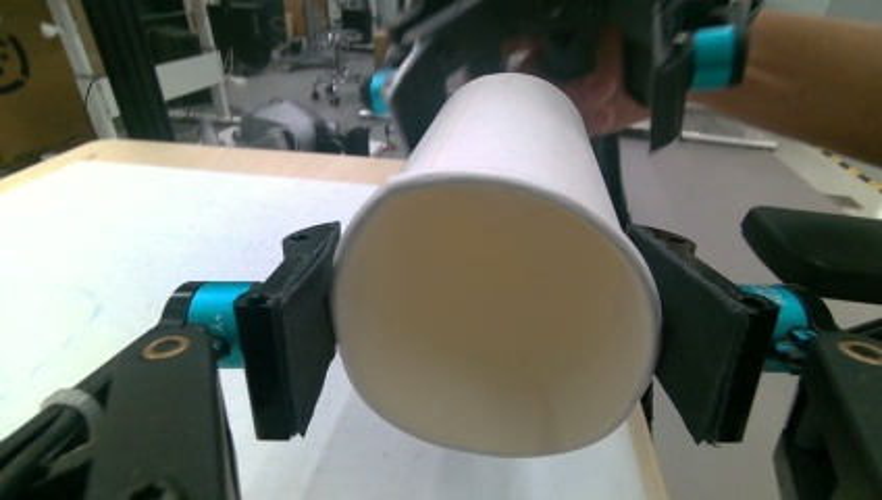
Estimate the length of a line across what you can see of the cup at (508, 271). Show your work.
Physical size ≈ 5.8 cm
Opposite edges: (340, 347), (615, 224)
Apparent size = √((615 - 340)² + (347 - 224)²) = 301 px
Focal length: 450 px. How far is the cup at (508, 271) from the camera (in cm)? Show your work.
Distance = focal length × physical size / apparent size = 450 × 5.8 / 301 = 8.7 cm
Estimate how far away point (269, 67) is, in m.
3.766
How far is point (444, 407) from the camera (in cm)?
9.5
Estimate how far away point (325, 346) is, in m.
0.089
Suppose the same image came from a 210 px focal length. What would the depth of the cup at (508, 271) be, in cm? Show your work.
Distance = focal length × physical size / apparent size = 210 × 5.8 / 301 = 4.0 cm
